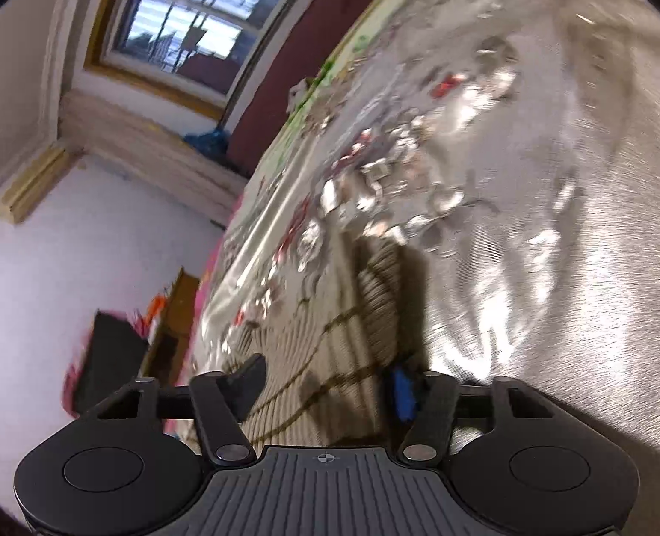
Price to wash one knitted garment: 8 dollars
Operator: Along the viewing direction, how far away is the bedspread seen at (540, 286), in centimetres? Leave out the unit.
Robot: 9.6
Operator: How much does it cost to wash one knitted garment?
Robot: 8 dollars
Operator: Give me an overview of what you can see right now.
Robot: My black gripper is at the bottom of the view, in front of a bunched-up beige knit fabric with dark stripes. It lies on a shiny, silvery sheet or cover that spreads across the right side. In the blurry background on the left there is a pale floor, some boxy items and a window, and the whole view is tilted.
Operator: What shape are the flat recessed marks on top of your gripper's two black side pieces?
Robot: Round, like circles.
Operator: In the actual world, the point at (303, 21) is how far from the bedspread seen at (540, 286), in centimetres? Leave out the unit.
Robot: 201.2
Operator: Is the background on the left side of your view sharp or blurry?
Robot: It is blurry.
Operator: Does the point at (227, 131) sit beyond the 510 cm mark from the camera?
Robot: no
